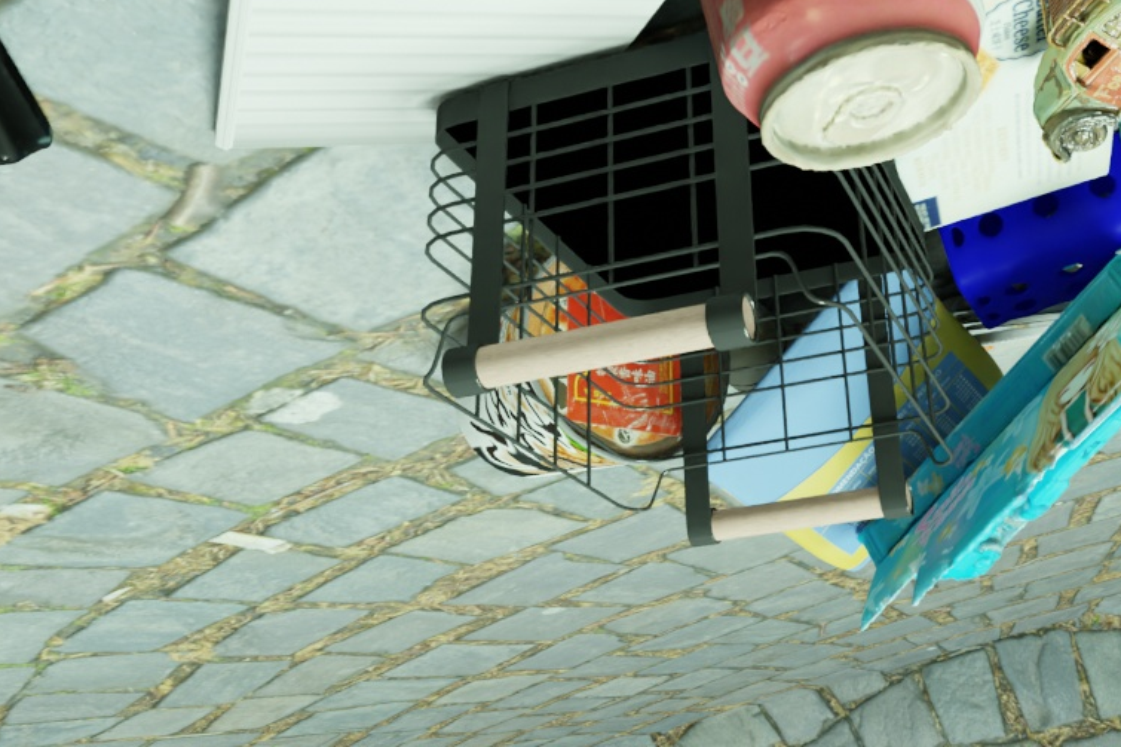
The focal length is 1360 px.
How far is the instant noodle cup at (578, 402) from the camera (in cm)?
74.1
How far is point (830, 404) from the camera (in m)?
0.72
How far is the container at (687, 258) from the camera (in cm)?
56.8
